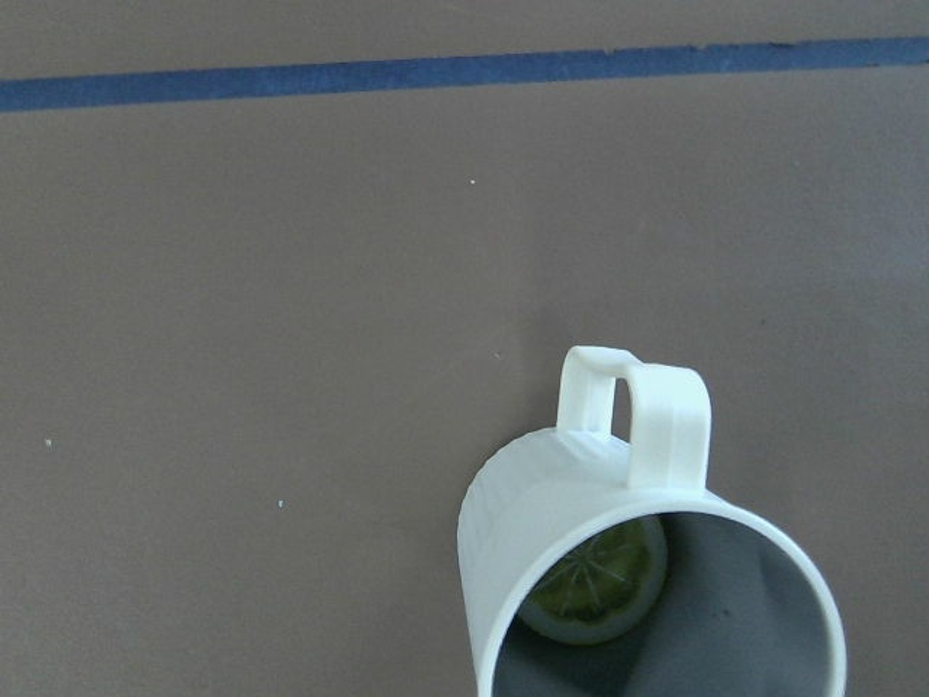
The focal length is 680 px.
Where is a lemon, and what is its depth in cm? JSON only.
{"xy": [597, 578], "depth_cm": 22.4}
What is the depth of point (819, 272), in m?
0.241
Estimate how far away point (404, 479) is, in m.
0.233
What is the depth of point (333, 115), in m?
0.222
